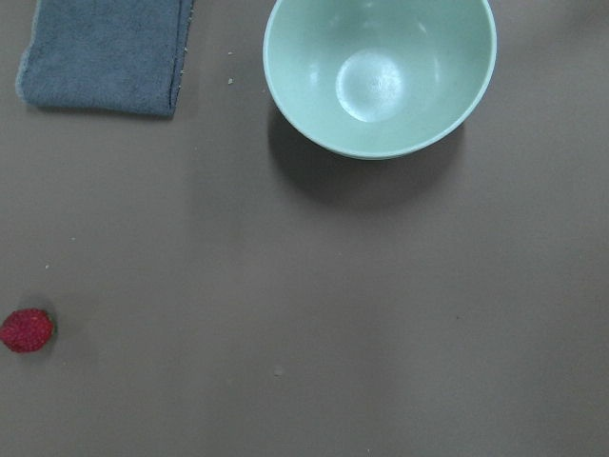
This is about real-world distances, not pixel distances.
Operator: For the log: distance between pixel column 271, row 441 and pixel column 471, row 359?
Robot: About 0.142 m, straight-line.
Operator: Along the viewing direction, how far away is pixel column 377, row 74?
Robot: Pixel column 377, row 74 sits about 0.304 m away.
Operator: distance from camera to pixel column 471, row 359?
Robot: 0.284 m or so.
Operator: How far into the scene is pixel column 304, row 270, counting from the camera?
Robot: I'd estimate 0.303 m.
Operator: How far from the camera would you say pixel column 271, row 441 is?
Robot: I'd say 0.294 m.
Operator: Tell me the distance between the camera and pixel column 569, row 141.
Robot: 0.290 m.
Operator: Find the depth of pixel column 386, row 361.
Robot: It's roughly 0.290 m from the lens.
